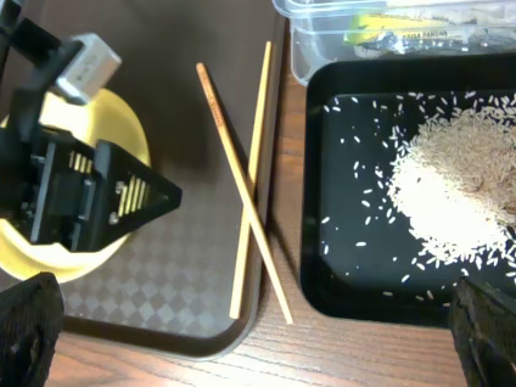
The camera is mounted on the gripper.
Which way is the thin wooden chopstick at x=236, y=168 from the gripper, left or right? left
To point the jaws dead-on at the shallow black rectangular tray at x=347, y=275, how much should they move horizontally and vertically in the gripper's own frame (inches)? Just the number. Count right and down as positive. +2.8, +5.0
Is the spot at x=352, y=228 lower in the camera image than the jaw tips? Nope
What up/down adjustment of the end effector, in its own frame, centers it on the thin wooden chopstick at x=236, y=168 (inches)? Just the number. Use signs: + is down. +2.7
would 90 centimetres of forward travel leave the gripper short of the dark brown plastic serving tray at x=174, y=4 Nope
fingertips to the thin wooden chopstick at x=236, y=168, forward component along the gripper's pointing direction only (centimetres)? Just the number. 23.1
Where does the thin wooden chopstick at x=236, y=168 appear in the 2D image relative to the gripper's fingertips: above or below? Above
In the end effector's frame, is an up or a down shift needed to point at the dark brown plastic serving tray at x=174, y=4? up
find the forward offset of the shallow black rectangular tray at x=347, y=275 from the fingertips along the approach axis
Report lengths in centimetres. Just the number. 16.6
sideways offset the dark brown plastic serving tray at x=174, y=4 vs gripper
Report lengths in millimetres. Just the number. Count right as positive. -80
